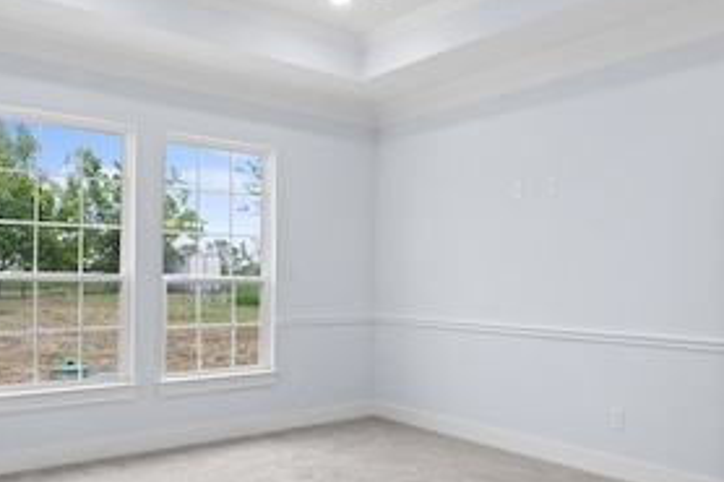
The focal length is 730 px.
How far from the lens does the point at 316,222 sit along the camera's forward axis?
6.16m

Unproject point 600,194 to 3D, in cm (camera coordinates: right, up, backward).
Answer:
(153, 29, -454)

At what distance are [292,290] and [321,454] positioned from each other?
4.86 feet

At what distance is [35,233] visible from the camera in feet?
16.2

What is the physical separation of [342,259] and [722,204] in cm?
325

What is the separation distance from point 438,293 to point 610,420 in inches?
71.8

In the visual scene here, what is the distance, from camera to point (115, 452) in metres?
5.05

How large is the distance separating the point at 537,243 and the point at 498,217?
1.36 ft

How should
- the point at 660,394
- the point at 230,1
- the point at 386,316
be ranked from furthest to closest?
1. the point at 386,316
2. the point at 230,1
3. the point at 660,394

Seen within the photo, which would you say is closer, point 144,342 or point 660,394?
point 660,394

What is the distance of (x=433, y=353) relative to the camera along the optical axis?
581cm

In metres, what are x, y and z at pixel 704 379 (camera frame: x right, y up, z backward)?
(1.94, -0.78, -3.92)

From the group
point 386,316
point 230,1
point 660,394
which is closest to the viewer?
point 660,394

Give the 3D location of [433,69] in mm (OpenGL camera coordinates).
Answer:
(544, 1230, -5334)

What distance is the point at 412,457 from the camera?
16.0 feet

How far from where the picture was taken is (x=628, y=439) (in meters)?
4.28

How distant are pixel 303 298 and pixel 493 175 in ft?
6.11

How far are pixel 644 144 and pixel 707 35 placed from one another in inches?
27.3

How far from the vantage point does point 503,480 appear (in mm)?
4289

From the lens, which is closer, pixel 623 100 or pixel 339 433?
pixel 623 100

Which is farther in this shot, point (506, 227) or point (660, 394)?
point (506, 227)

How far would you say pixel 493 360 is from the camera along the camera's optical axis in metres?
5.28

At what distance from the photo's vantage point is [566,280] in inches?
187
